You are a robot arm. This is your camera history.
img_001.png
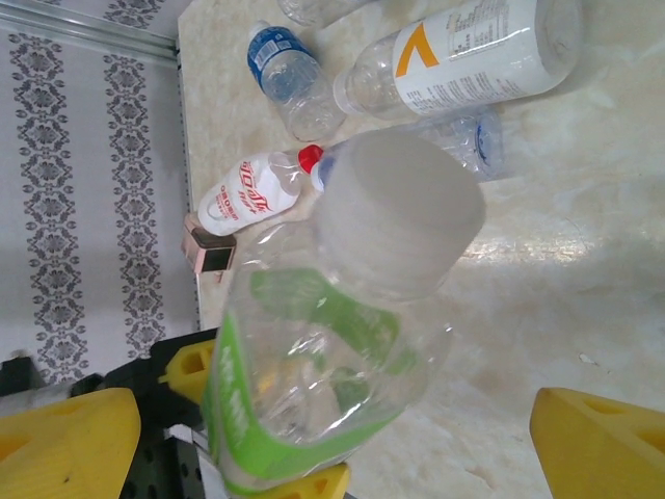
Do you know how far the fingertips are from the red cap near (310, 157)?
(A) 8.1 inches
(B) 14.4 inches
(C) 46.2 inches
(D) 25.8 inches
(B)
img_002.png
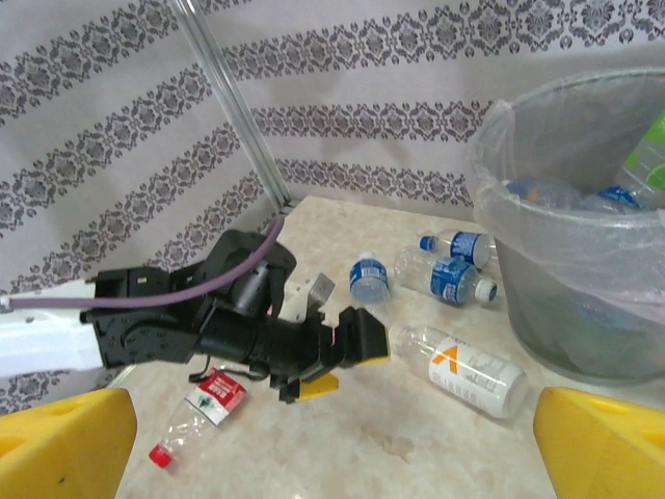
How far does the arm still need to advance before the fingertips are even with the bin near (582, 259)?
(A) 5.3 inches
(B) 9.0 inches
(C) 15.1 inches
(B)
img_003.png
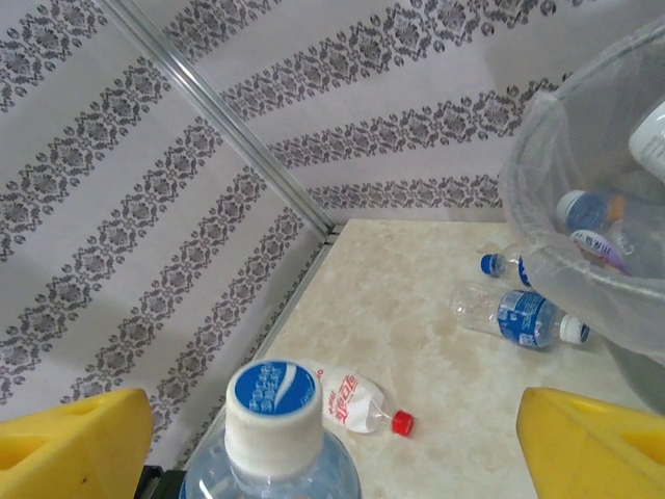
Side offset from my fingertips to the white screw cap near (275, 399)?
Left 0.7 inches
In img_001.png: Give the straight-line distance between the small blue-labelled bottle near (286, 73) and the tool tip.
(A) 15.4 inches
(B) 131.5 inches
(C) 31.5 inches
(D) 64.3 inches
(A)
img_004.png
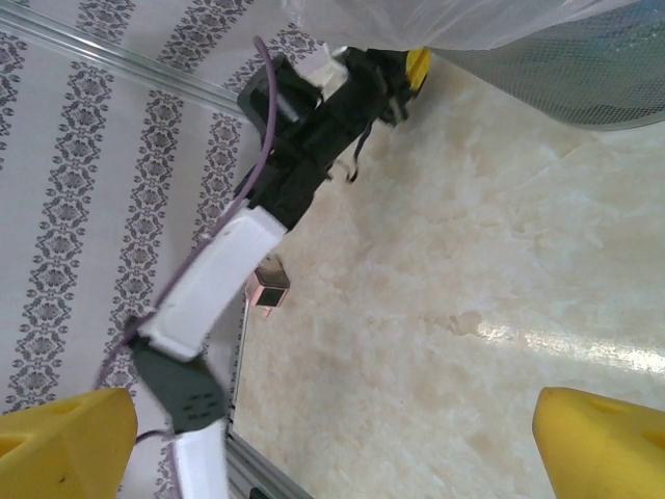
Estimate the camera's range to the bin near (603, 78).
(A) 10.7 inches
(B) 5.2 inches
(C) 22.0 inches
(A)
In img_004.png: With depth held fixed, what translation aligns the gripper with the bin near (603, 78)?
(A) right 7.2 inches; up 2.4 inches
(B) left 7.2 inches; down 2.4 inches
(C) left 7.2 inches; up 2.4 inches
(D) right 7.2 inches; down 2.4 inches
(A)
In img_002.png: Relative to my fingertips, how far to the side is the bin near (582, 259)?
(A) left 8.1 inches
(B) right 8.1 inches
(B)
